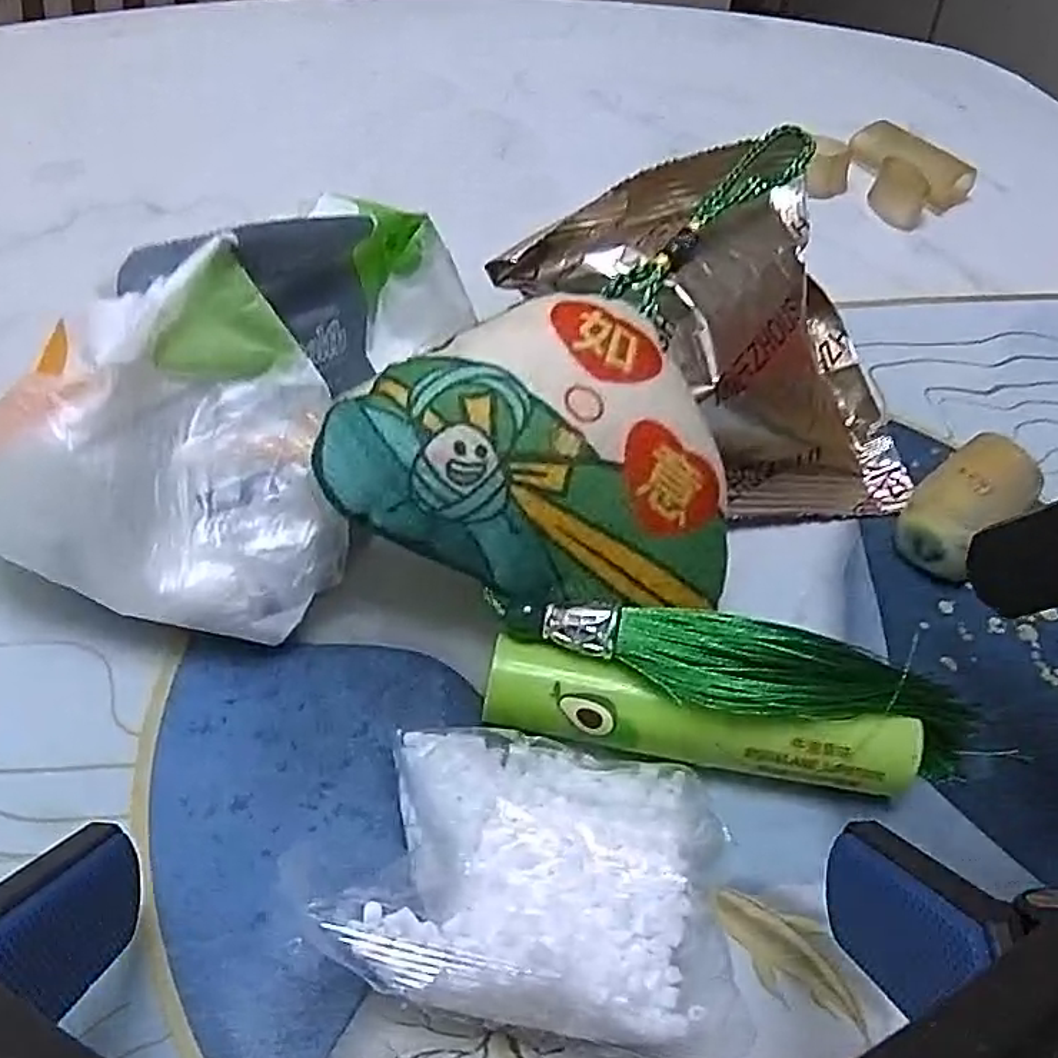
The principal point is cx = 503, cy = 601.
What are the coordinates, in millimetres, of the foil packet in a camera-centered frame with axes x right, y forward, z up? (63, 228, 47)
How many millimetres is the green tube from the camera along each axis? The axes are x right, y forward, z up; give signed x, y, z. (10, 184, -20)
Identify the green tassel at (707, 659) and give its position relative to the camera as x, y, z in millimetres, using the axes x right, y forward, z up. (39, 183, -15)
